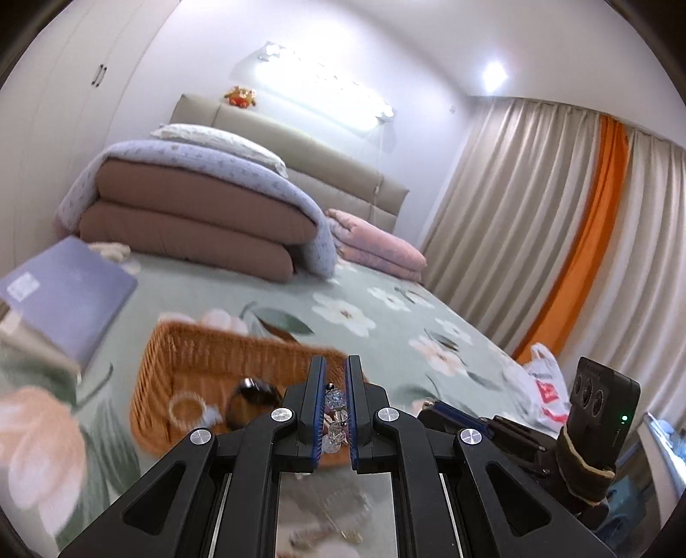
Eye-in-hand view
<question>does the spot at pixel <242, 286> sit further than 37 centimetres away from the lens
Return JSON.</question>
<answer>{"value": true}</answer>
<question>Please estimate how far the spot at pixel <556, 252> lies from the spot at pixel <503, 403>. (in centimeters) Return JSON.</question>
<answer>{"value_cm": 143.1}</answer>
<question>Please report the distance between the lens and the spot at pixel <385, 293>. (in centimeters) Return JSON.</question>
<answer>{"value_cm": 112.7}</answer>
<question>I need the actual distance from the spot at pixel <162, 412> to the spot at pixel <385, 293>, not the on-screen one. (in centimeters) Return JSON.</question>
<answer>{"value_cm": 100.3}</answer>
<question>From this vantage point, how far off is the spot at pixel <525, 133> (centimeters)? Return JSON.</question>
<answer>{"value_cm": 154.9}</answer>
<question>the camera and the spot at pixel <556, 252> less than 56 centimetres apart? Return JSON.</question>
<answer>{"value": false}</answer>
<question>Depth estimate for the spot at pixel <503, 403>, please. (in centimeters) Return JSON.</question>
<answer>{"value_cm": 60.5}</answer>
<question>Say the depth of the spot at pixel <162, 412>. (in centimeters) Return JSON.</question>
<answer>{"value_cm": 21.1}</answer>
